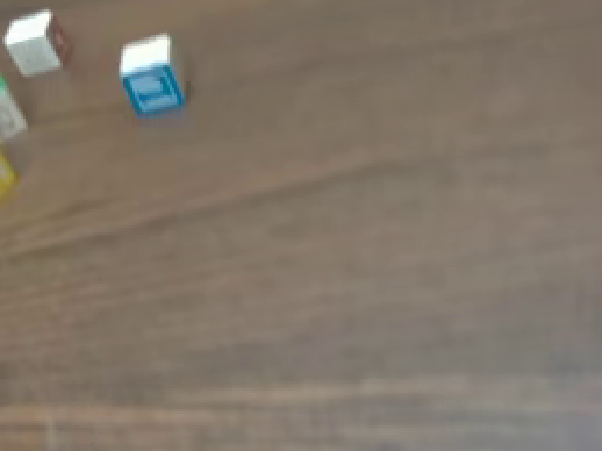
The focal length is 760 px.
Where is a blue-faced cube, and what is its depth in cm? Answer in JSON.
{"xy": [149, 70], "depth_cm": 42.4}
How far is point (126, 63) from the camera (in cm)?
43.3
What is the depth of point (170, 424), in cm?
28.1
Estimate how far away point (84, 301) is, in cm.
34.5
